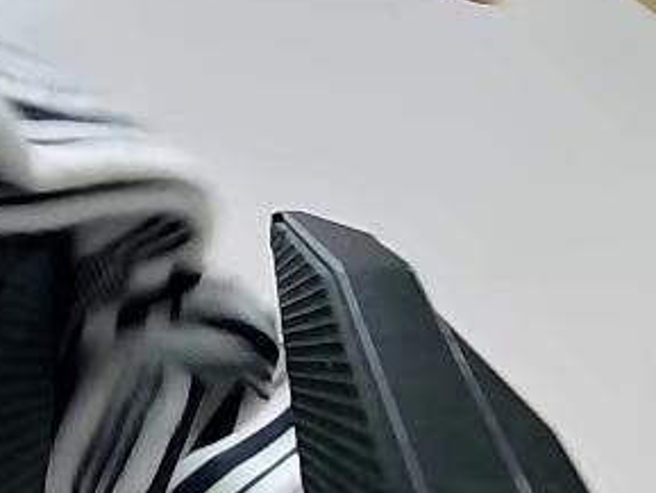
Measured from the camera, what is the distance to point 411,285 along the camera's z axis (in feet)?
0.252

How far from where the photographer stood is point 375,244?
83mm

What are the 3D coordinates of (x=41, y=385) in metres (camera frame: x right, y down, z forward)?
(-0.032, 0.016, 0.075)

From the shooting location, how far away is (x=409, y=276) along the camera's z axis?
0.078m

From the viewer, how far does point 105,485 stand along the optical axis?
0.097 metres

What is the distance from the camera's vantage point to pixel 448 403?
65 mm

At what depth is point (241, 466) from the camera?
0.409 ft

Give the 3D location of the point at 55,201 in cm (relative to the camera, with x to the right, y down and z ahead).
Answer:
(-3.0, -0.5, 7.2)

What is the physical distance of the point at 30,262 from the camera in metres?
0.071

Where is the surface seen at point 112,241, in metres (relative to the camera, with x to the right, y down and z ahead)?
(-0.026, 0.000, 0.081)

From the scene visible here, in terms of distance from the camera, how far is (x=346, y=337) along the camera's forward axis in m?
0.070

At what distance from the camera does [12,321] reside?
6.6cm
